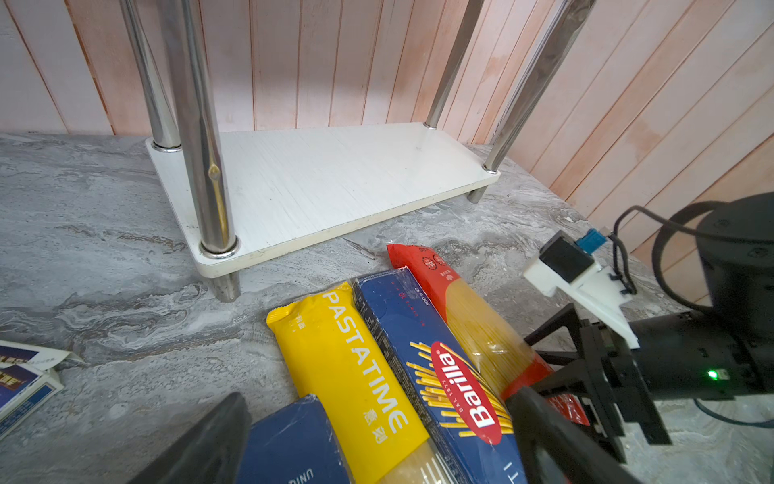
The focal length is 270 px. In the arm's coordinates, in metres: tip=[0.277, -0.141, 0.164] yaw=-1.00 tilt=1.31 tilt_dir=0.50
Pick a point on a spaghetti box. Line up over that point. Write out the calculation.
Spaghetti box: pixel (466, 419)
Going straight down, the gripper lands at: (342, 465)
Gap right in the picture ≈ 0.101 m
Gap up in the picture ≈ 0.039 m
Picture right, in the arm's axes = (cos(yaw), sin(yaw)) = (cos(-1.00), sin(-1.00)) = (0.540, -0.841)
Picture up, in the arm's axes = (-sin(yaw), cos(yaw)) = (0.841, 0.540)
Move = gap right × picture right + gap up × picture up = 0.101 × (0.540, -0.841) + 0.039 × (0.841, 0.540) = (0.087, -0.064) m
Target = tip + move = (0.277, -0.141) + (0.087, -0.064) = (0.364, -0.205) m
Distance to move = √(0.087² + (-0.064)²) = 0.108 m
Lined up to begin with (within 0.02 m)? 0.108 ≥ 0.02, so no
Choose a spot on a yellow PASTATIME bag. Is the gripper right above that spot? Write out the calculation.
Yellow PASTATIME bag: pixel (334, 358)
Going straight down, the gripper lands at: (342, 465)
Gap right in the picture ≈ -0.007 m
Gap up in the picture ≈ 0.077 m
Picture right, in the arm's axes = (cos(yaw), sin(yaw)) = (cos(-1.00), sin(-1.00)) = (0.540, -0.841)
Picture up, in the arm's axes = (-sin(yaw), cos(yaw)) = (0.841, 0.540)
Move = gap right × picture right + gap up × picture up = -0.007 × (0.540, -0.841) + 0.077 × (0.841, 0.540) = (0.061, 0.047) m
Target = tip + move = (0.277, -0.141) + (0.061, 0.047) = (0.338, -0.094) m
Distance to move = √(0.061² + 0.047²) = 0.077 m
Lined up (within 0.02 m)? 0.077 ≥ 0.02, so no
